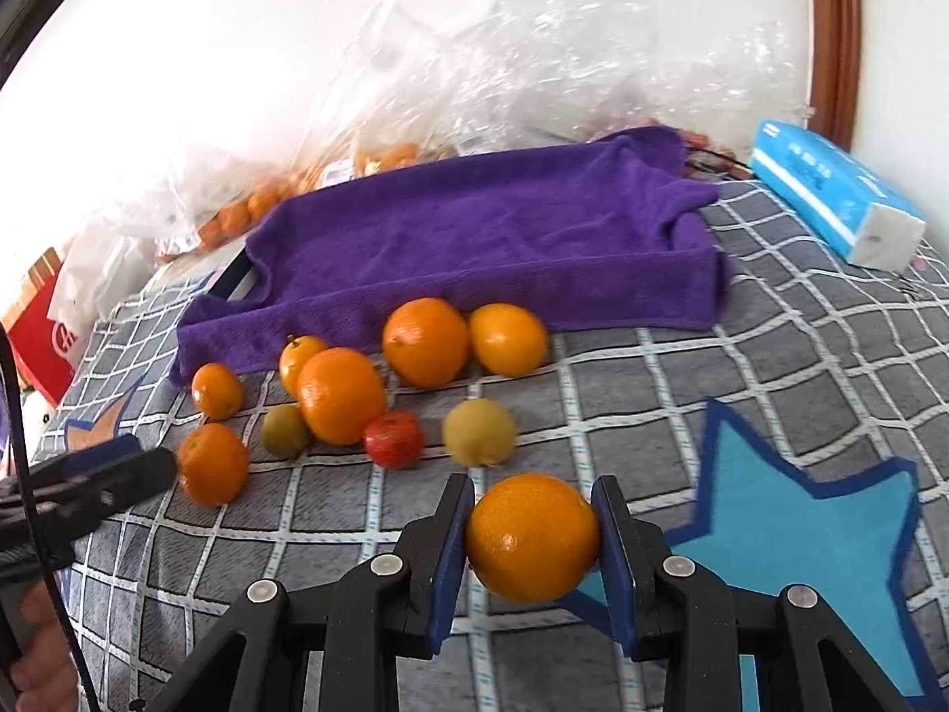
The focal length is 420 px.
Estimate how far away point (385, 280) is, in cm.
25.9
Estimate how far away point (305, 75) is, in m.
0.367
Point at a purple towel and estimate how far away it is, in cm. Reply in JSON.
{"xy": [594, 235], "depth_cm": 26.8}
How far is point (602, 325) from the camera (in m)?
0.207
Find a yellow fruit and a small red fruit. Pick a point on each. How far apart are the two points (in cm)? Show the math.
Yellow fruit: pixel (477, 431), depth ≈ 15.3 cm
Small red fruit: pixel (394, 440), depth ≈ 15.5 cm
Offset across the image ≈ 3.3 cm
Depth offset = 15.5 - 15.3 = 0.2 cm
Distance = √(offset across the image² + depth offset²) = √(3.3² + 0.2²) = 3.3 cm
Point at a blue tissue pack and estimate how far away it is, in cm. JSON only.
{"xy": [843, 201], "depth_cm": 21.6}
